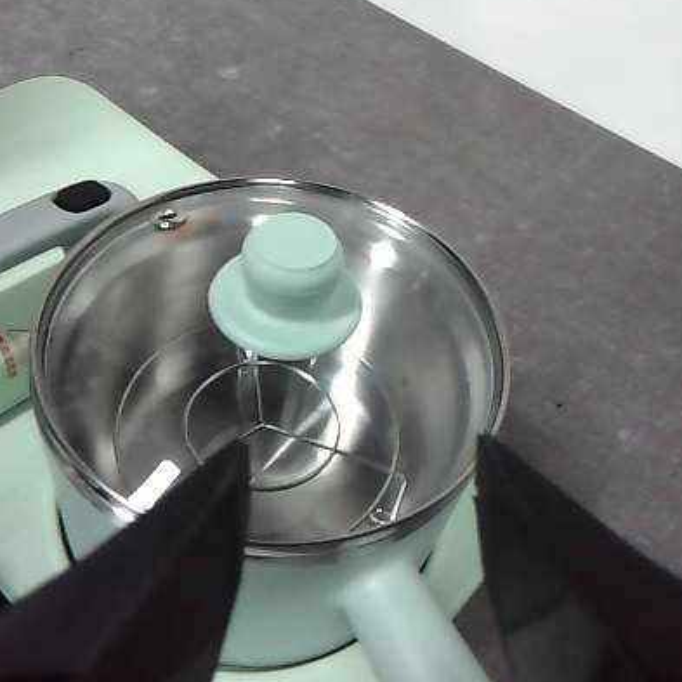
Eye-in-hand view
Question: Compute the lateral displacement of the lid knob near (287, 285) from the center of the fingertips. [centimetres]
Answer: 2.3 centimeters to the left

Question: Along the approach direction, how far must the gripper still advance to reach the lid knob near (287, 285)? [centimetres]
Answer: Approximately 11.1 centimeters

